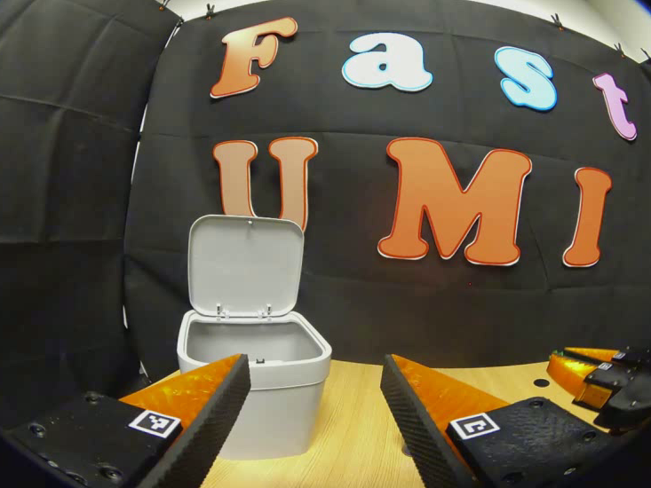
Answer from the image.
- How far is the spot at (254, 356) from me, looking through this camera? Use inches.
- 22.0in
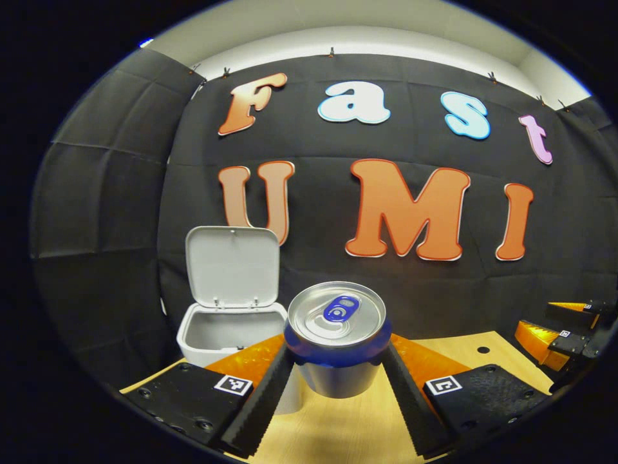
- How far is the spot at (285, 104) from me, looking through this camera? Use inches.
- 26.1in
